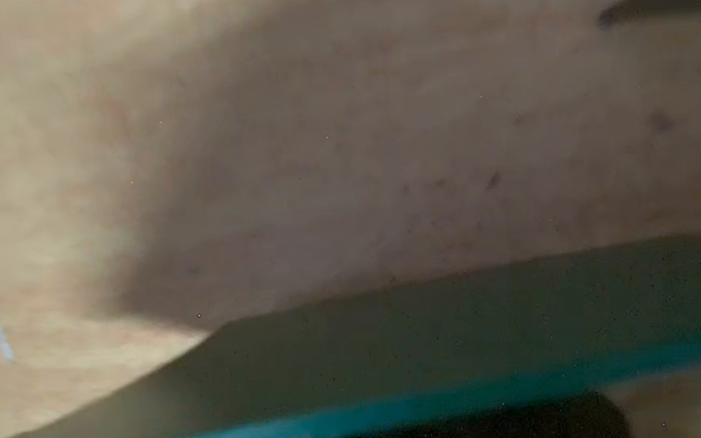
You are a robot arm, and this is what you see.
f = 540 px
Input: Next, the distance between the spot at pixel column 594, row 93 and the spot at pixel column 57, row 200. Answer in centimetres. Reply in plain English.
Output: Looks like 13.1 cm.
Input: Depth estimate for the spot at pixel column 384, row 122, please. Answer in centimetres. Reply in plain English.
Output: Approximately 10.9 cm.
Input: So how far away from us is the spot at pixel column 594, row 93 in this picture, in centimetres? Reply in plain English.
Output: It's about 8.9 cm away.
Input: What's the range from the camera to the spot at pixel column 57, row 200, in centimetres? Reply in plain English.
Output: Depth: 15.4 cm.
Input: For this photo, is the spot at pixel column 76, row 316 or the spot at pixel column 469, row 254 closer to the camera? Reply in plain English.
Output: It looks like the spot at pixel column 469, row 254 is nearer.
